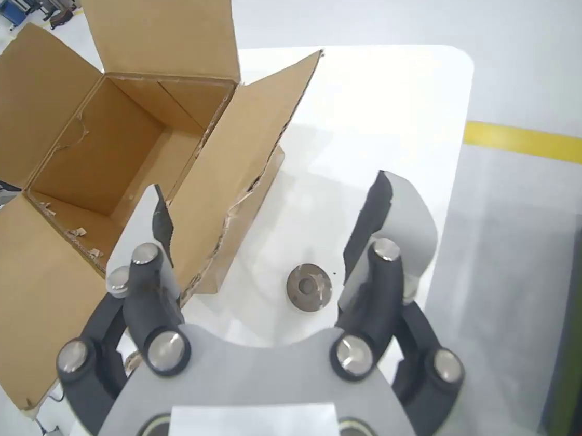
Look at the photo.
1. Would a student be correct in claiming the camera is closer to the round metal disc at (309,284) than to the white paper label at (279,434)? Return JSON.
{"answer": "no"}
2. When painting this scene from back to front, would the white paper label at (279,434) be painted before the round metal disc at (309,284)? Return JSON.
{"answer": "no"}
3. With pixel x increasing to the right, is the image centre's x minus the cardboard box at (133,109)'s x-coordinate positive or negative? Return JSON.
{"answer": "positive"}
4. Trimming one side off the image so that the cardboard box at (133,109) stays in, which side goes, the right or left? Return JSON.
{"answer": "right"}
